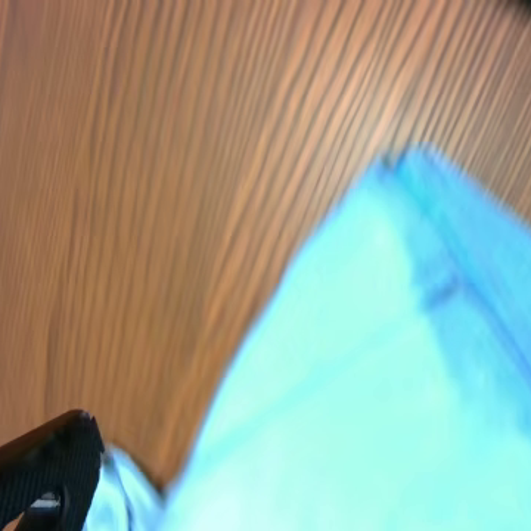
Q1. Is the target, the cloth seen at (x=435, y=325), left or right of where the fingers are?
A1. right

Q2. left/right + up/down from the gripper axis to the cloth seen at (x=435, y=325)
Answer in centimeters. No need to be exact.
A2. right by 6, down by 7

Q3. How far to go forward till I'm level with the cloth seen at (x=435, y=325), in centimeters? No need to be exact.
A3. 15

